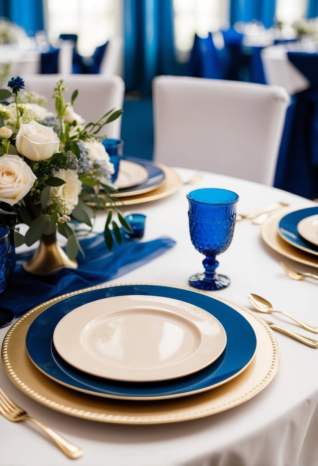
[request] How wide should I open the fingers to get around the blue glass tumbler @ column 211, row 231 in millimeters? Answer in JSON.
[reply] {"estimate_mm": 64}
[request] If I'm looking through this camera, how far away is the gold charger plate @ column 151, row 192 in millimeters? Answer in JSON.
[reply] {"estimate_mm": 1601}
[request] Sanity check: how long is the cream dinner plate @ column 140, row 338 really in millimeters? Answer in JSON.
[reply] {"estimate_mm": 218}
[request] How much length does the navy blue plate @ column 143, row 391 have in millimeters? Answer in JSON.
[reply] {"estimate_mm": 280}
